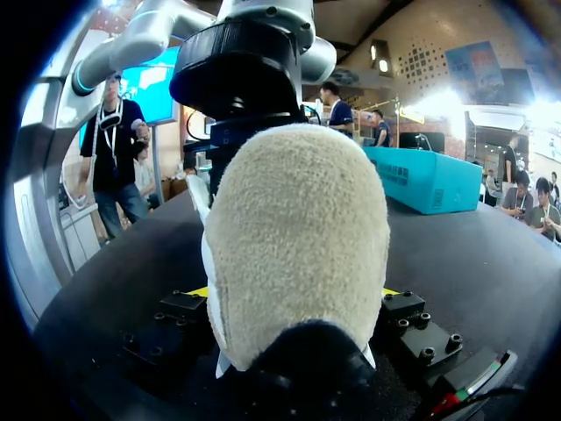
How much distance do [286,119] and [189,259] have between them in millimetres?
189

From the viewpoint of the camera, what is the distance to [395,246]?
0.23m

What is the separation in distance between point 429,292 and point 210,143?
24.1cm

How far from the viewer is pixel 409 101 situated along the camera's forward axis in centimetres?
422.4

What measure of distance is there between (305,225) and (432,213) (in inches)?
17.04

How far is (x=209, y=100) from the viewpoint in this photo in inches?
3.01

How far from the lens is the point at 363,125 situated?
219.22 inches

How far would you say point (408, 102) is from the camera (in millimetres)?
4258

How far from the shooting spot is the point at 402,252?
20.9 cm

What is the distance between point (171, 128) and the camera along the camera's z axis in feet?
10.38

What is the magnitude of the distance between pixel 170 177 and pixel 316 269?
2127mm

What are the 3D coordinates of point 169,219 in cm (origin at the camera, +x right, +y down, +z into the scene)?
(-25.7, 0.8, 32.2)

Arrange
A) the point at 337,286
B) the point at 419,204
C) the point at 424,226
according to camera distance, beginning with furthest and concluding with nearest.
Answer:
1. the point at 419,204
2. the point at 424,226
3. the point at 337,286

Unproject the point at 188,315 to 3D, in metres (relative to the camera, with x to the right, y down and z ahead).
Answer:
(-0.047, 0.045, 0.064)

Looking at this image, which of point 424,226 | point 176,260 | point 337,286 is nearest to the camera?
point 337,286

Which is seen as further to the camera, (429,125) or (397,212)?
(429,125)

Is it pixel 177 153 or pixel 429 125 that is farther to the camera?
pixel 429 125

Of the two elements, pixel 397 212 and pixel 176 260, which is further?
pixel 397 212

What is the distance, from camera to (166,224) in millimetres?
300

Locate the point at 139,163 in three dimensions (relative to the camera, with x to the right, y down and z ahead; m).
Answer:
(-1.642, -0.561, 1.410)

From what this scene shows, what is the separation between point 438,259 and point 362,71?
23.263 ft

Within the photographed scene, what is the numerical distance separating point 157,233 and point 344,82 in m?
6.91

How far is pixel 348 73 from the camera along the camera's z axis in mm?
4798
